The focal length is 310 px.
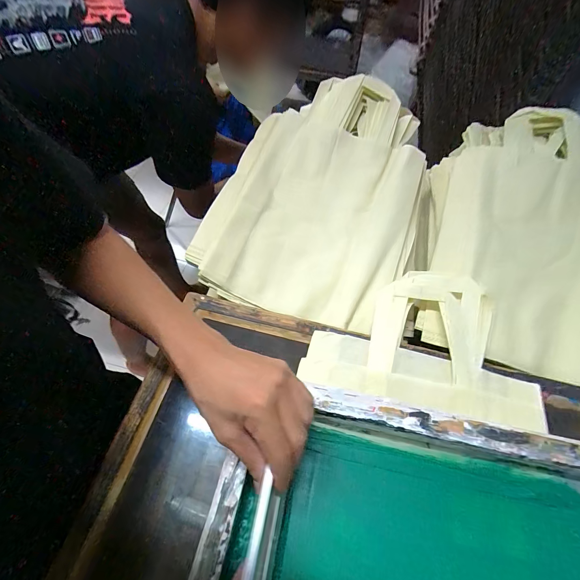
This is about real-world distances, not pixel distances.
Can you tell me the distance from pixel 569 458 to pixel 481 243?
31.3cm

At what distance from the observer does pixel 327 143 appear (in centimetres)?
61.3

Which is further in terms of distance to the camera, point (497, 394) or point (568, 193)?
point (568, 193)

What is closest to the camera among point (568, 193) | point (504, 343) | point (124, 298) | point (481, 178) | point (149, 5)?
point (124, 298)

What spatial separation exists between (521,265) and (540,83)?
0.546 m

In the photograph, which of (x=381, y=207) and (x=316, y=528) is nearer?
(x=316, y=528)

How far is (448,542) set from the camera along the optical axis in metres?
0.303

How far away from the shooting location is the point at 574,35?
612 millimetres

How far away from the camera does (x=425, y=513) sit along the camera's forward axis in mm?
316

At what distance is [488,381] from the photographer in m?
0.401

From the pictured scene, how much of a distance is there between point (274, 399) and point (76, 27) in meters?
0.636

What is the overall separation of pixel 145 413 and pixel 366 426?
10.27 inches

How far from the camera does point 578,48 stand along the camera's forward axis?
64.1 cm

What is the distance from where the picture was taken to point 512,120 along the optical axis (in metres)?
0.623

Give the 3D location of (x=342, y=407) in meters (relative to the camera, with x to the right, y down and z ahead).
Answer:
(0.056, 0.126, 0.336)

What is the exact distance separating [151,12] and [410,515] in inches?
57.44

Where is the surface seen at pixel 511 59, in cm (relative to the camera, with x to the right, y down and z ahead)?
(46.8, -48.8, 66.0)

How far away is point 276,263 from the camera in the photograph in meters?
0.521

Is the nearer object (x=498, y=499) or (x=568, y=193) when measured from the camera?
(x=498, y=499)

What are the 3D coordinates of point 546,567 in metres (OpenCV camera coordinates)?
(0.242, 0.262, 0.295)

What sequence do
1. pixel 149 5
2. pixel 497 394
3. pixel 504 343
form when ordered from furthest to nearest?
pixel 149 5 → pixel 504 343 → pixel 497 394

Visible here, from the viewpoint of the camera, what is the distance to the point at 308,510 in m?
0.318

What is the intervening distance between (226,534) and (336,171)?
1.874ft
